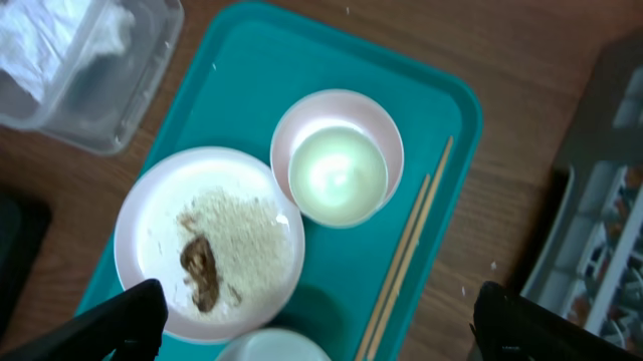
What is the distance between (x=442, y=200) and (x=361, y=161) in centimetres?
12.6

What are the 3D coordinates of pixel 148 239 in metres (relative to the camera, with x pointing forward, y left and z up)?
(0.328, 0.172, -0.061)

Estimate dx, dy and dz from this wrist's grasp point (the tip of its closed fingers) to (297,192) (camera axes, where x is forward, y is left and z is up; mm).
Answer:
(155, 16, 25)

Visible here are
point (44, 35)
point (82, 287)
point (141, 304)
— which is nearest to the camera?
point (141, 304)

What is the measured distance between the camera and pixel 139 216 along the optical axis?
0.327 metres

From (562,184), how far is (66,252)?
1.699 ft

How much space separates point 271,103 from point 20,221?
0.265m

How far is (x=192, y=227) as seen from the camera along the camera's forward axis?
323 millimetres

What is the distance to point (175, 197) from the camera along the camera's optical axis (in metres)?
0.332

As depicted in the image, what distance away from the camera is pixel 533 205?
1.101 ft

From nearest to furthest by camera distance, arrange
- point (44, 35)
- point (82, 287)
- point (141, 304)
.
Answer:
point (141, 304) < point (44, 35) < point (82, 287)

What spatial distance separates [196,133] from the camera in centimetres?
34.5

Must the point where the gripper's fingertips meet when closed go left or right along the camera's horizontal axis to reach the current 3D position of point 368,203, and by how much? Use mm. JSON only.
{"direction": "right", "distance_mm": 38}

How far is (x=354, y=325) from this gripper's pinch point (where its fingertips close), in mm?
257

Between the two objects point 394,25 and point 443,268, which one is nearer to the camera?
point 443,268

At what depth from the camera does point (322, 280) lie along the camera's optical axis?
0.329m

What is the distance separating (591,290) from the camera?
0.786 feet

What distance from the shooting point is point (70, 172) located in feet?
1.137

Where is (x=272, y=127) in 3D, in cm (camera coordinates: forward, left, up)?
(34.4, 4.8, 5.4)

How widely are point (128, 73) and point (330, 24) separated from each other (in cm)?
22.5

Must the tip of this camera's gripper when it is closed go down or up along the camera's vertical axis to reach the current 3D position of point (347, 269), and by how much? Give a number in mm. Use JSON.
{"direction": "down", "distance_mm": 56}

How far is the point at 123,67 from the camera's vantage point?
1.134 feet

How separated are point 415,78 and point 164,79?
27.2cm

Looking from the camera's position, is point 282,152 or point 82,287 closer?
point 282,152

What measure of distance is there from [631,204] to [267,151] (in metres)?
0.308

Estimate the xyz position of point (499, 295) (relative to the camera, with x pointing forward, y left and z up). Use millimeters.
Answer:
(84, -47, -30)

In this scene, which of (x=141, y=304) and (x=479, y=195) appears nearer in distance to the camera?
(x=141, y=304)
